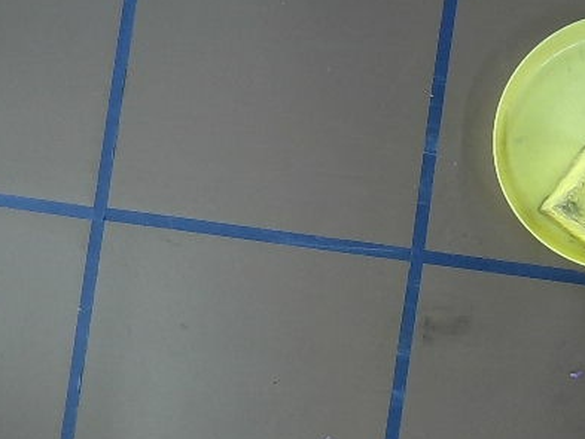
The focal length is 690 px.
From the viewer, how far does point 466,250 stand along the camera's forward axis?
504 millimetres

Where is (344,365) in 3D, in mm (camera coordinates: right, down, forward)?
(39, 109, 512)

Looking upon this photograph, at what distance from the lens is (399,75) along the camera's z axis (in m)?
0.509

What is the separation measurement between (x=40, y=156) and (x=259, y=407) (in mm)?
253

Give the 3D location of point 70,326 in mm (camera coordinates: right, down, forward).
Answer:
(-169, 82, 532)

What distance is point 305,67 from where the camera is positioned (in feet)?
1.691

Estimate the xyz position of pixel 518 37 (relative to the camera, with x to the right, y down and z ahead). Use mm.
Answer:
(167, -134, 501)

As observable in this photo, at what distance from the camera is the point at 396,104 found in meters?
0.509

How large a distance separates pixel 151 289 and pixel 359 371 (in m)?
0.168

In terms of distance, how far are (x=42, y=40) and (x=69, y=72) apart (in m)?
0.032

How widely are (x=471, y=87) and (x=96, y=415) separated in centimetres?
37.5

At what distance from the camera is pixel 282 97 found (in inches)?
20.36

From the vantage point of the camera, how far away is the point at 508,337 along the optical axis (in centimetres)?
50.0

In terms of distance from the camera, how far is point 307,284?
515mm

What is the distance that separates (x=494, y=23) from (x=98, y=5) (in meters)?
0.299

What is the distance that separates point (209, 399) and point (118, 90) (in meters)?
0.244

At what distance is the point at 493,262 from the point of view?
502mm

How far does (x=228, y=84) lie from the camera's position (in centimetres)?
52.1
